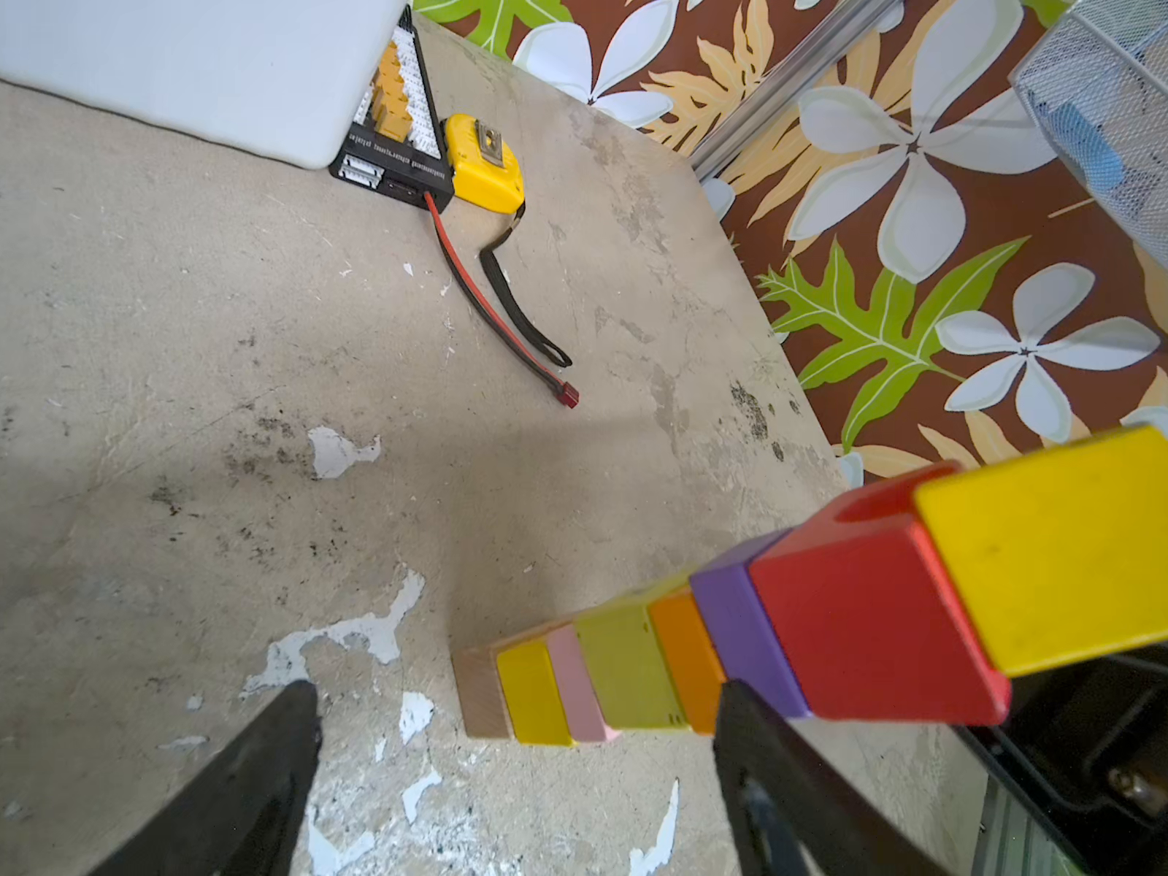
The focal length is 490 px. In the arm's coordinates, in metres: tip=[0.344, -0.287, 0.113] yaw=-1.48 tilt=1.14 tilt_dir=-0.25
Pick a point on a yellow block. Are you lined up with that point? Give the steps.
Yellow block: at (1078, 533)
Spot straight below the gripper: (335, 740)
Offset right in the picture ~ 0.056 m
Offset up in the picture ~ 0.021 m
Picture right, in the arm's axes = (cos(yaw), sin(yaw)) = (cos(-1.48), sin(-1.48)) = (0.091, -0.996)
Picture up, in the arm's axes = (-sin(yaw), cos(yaw)) = (0.996, 0.091)
Move = offset right * picture right + offset up * picture up = 0.056 * (0.091, -0.996) + 0.021 * (0.996, 0.091) = (0.026, -0.054) m
Goal = tip + move = (0.344, -0.287) + (0.026, -0.054) = (0.370, -0.341) m
Distance to move = sqrt(0.026**2 + (-0.054)**2) = 0.060 m
Lined up (within 0.02 m)? 0.060 >= 0.02, so no
